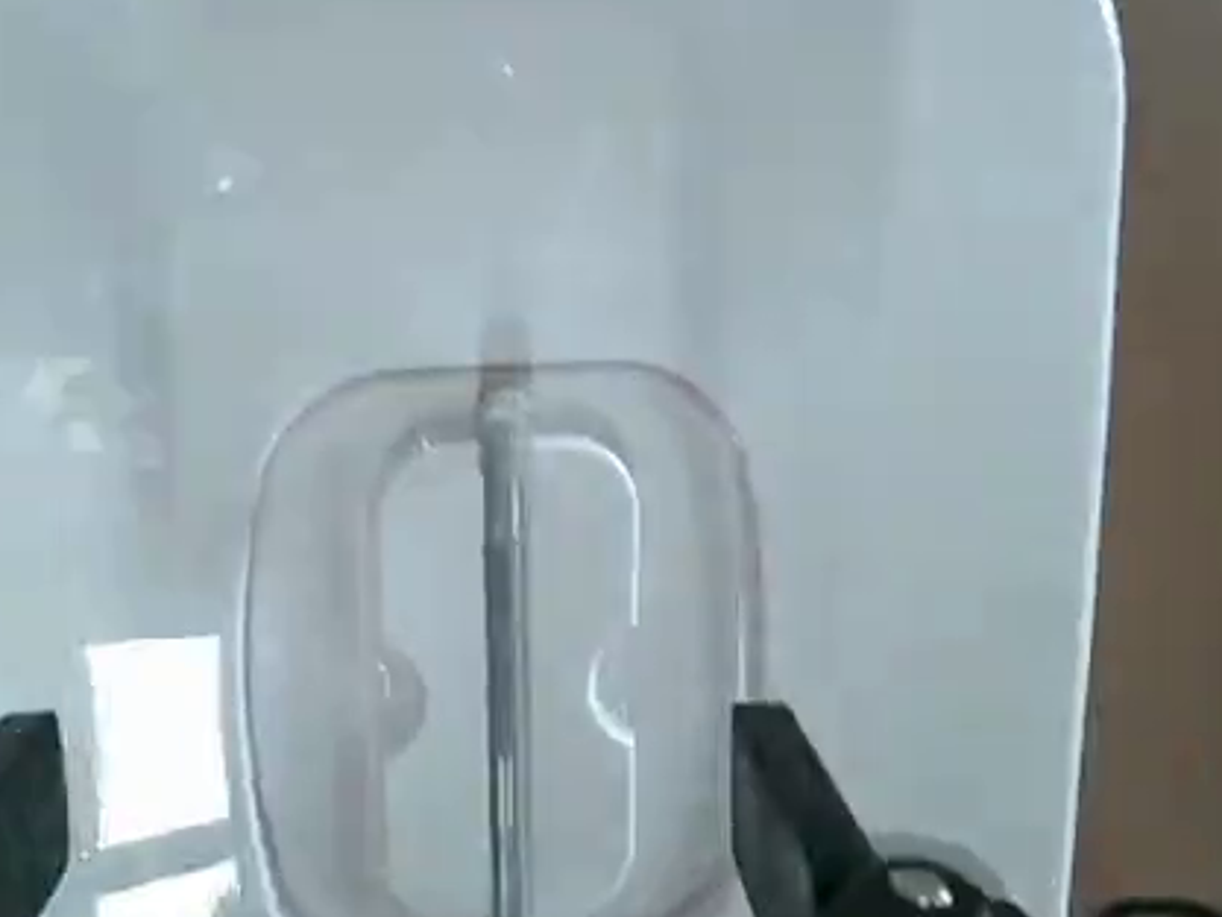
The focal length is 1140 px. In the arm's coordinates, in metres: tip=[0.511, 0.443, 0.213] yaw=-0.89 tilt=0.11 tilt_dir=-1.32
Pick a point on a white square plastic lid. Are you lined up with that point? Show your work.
White square plastic lid: at (189, 162)
Going straight down, the gripper lands at: (395, 569)
Error right in the image ≈ -0.033 m
Error up in the image ≈ 0.074 m
Image right, in the arm's axes = (cos(yaw), sin(yaw)) = (cos(-0.89), sin(-0.89)) = (0.629, -0.777)
Image up, in the arm's axes = (-sin(yaw), cos(yaw)) = (0.777, 0.629)
Move = error right · image right + error up · image up = -0.033 · (0.629, -0.777) + 0.074 · (0.777, 0.629) = (0.037, 0.072) m
Goal = tip + move = (0.511, 0.443) + (0.037, 0.072) = (0.548, 0.515) m
Distance to move = √(0.037² + 0.072²) = 0.081 m
Lined up (within 0.02 m)? 0.081 ≥ 0.02, so no
